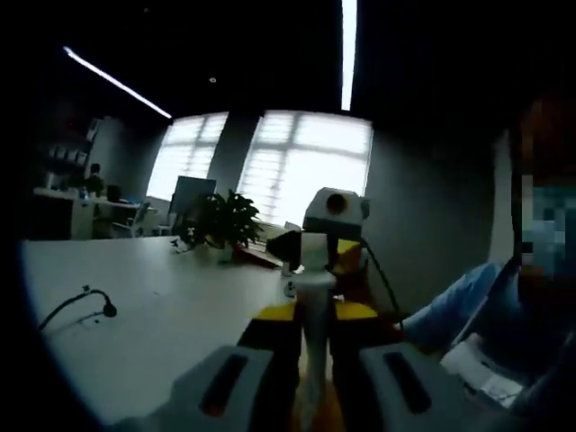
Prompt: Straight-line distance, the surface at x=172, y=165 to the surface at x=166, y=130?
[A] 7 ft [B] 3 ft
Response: [B]

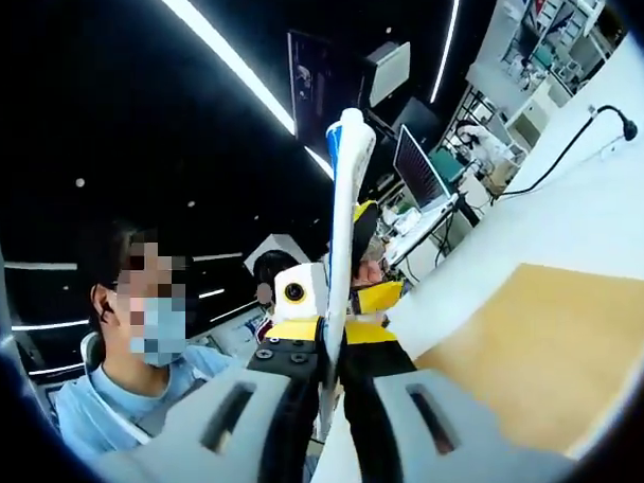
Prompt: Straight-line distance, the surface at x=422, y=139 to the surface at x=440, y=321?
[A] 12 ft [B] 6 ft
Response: [B]

